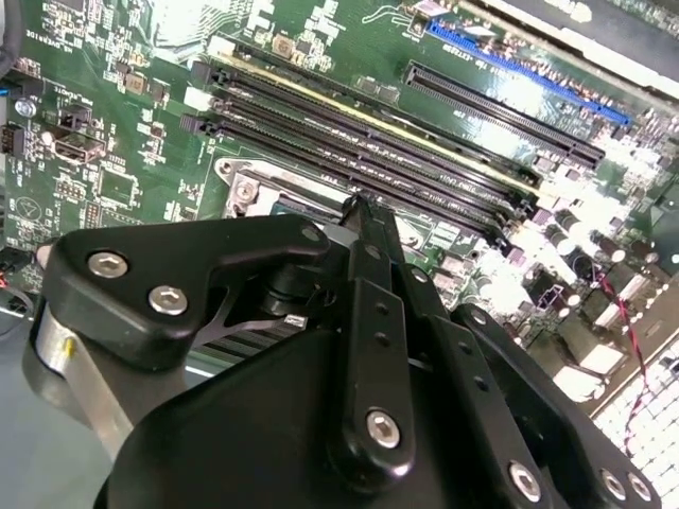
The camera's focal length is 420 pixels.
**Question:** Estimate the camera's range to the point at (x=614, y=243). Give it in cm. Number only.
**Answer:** 20.5

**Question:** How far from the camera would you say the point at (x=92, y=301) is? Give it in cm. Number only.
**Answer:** 6.6

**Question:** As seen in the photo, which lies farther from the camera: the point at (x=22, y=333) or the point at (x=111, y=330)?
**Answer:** point at (x=22, y=333)

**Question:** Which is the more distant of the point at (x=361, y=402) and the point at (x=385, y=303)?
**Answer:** point at (x=385, y=303)

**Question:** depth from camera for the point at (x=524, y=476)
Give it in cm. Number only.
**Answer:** 6.6

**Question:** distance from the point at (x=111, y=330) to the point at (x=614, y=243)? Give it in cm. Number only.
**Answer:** 22.1

